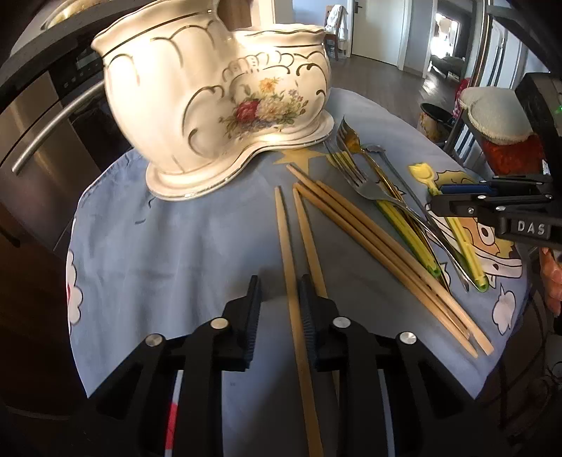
Please verify whether the lens is less than 0.055 metres from the ceramic holder at [210, 105]. True or false? Answer: false
Checking: how far is the point at [344, 285] from my camera right now? Answer: roughly 0.124 metres
Next, the distance between the wooden chopstick at [291, 266] and the ceramic holder at [210, 105]. Answer: roughly 0.108 metres
depth of the point at [375, 103] Answer: roughly 0.256 metres
Please compare the blue cloth at [183, 246] and the point at [225, 197] and say which is nearer to the camera. Answer: the blue cloth at [183, 246]
Between the point at [338, 231] and the point at [165, 82], which is at greater depth? Answer: the point at [338, 231]
Measure how much further back the point at [333, 246] is relative to the point at [154, 131]. Answer: roughly 0.038 metres
